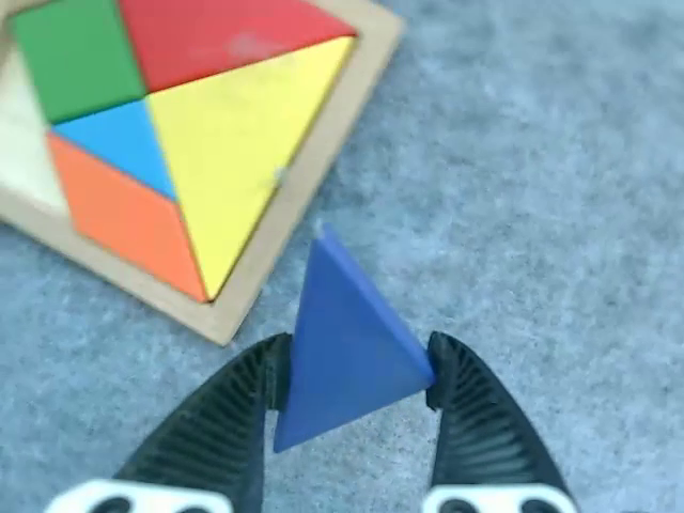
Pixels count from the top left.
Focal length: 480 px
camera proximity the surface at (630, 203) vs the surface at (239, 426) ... surface at (239, 426)
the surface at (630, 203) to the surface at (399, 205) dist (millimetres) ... 74
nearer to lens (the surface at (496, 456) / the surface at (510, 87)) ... surface at (496, 456)
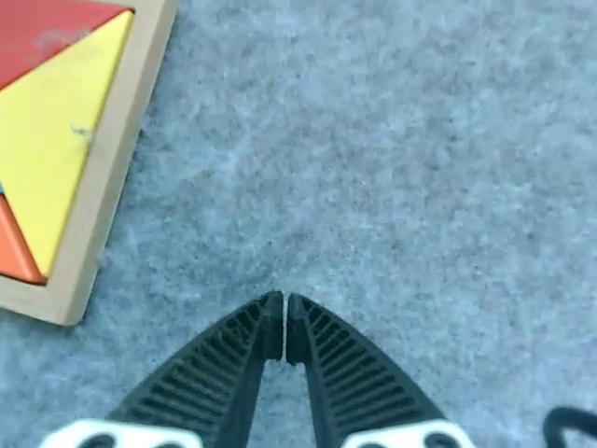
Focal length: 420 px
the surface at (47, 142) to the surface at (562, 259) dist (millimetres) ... 169
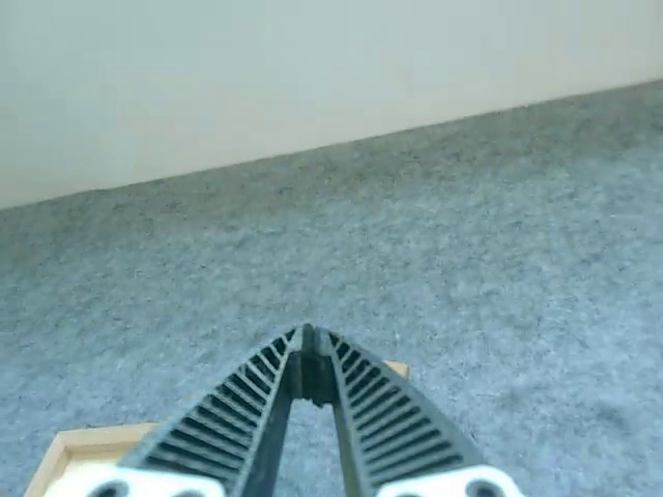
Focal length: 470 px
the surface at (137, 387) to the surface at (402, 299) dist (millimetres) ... 160
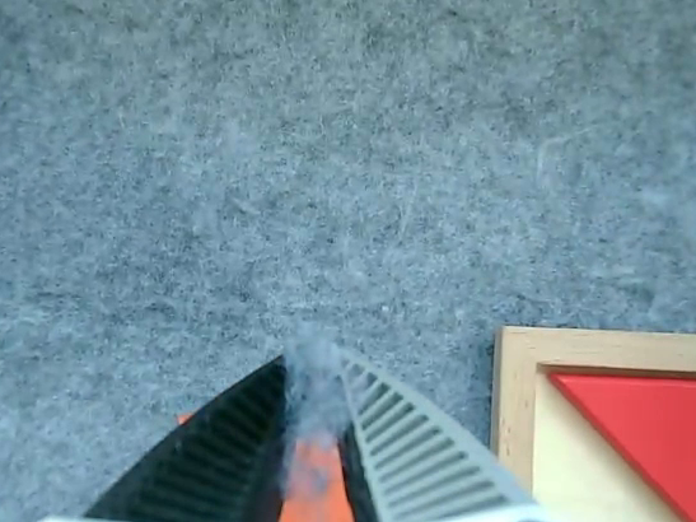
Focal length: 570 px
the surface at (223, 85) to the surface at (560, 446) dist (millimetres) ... 138
